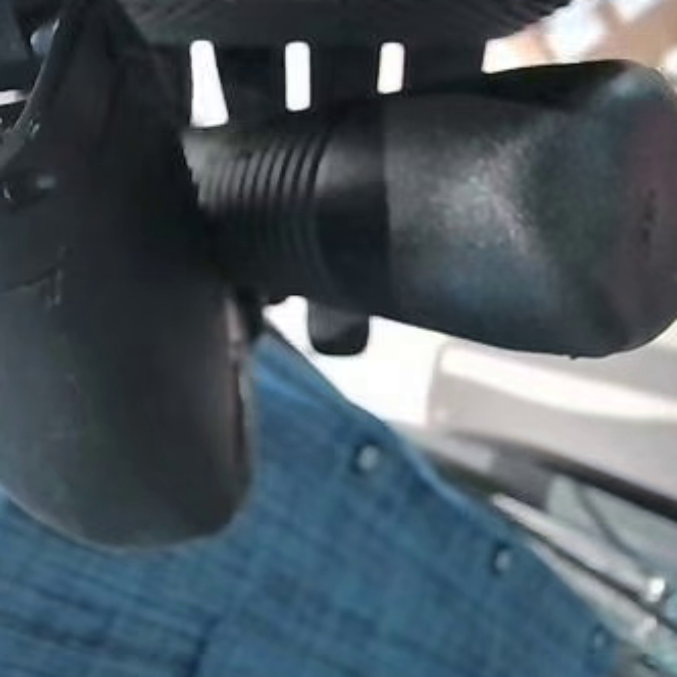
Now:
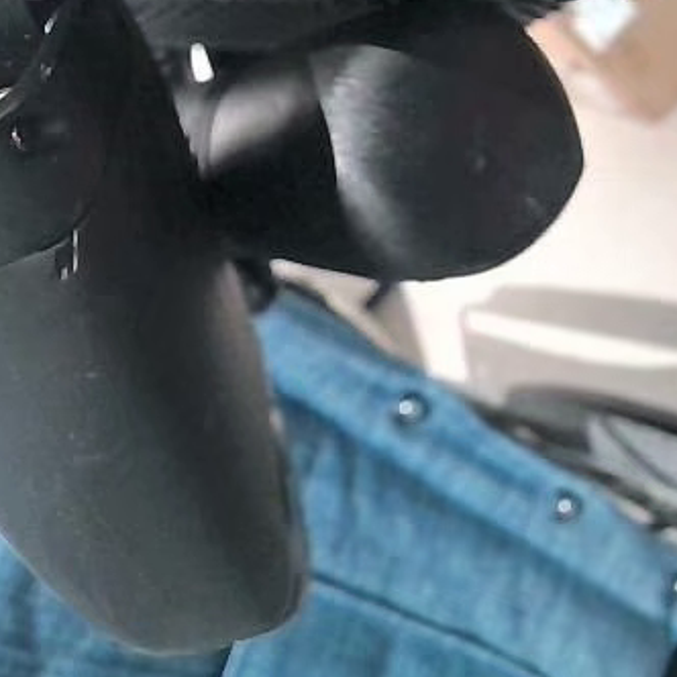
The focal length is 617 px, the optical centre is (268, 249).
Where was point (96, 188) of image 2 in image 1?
on the gripper
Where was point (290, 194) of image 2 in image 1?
moved
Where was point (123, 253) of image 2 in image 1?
on the gripper
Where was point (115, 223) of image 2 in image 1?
on the gripper
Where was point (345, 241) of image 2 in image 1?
on the gripper
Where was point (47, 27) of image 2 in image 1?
on the gripper
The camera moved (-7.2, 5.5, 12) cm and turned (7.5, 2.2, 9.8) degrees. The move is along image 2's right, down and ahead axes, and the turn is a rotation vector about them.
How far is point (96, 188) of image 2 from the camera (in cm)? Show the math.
Match in image 1: it moves with the camera, so can't triangulate
Depth ≈ 5.9 cm
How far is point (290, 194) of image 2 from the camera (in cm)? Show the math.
Match in image 1: it moved, so can't triangulate
Depth ≈ 7.4 cm
